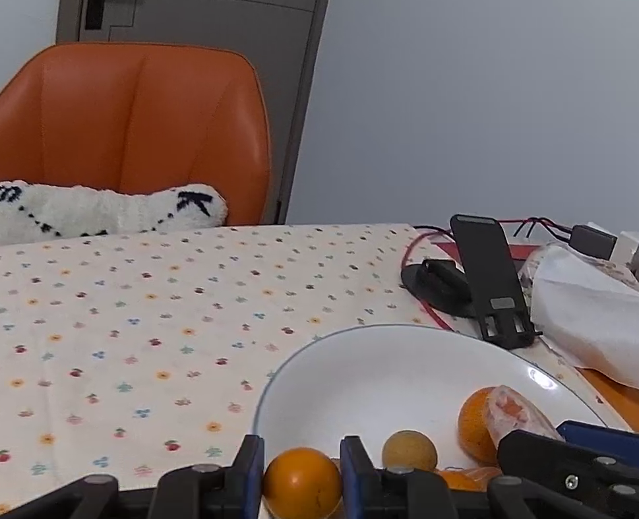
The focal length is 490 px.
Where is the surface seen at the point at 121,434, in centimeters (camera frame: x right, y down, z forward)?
(-10.2, 8.7, 22.5)

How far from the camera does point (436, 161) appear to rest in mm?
1222

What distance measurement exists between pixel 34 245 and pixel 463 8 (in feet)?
3.657

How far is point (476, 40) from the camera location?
106.5 centimetres

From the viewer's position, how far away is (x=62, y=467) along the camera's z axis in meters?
0.196

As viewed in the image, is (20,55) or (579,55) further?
(20,55)

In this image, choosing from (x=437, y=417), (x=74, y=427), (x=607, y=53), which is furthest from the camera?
(x=607, y=53)

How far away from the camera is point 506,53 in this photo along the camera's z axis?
99.5cm

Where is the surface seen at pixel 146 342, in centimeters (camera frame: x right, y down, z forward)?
(-11.0, 5.1, 29.6)

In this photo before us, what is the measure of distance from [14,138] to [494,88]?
3.191 feet

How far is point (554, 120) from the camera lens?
912 millimetres

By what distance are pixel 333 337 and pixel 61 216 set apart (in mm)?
493

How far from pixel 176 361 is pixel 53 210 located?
434 millimetres

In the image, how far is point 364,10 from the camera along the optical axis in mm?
1426

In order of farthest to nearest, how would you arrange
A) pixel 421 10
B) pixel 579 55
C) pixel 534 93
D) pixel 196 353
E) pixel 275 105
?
1. pixel 275 105
2. pixel 421 10
3. pixel 534 93
4. pixel 579 55
5. pixel 196 353

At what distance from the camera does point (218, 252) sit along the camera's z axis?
1.399 ft

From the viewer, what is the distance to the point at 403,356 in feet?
0.937

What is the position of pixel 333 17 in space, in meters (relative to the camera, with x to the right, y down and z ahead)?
(0.053, -0.856, 1.578)

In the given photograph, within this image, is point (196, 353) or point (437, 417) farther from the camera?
point (196, 353)

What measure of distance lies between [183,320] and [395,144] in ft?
3.746

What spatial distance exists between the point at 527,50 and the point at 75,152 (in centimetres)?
91.6

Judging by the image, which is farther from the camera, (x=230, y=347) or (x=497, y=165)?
(x=497, y=165)

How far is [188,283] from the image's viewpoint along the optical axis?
0.370 meters
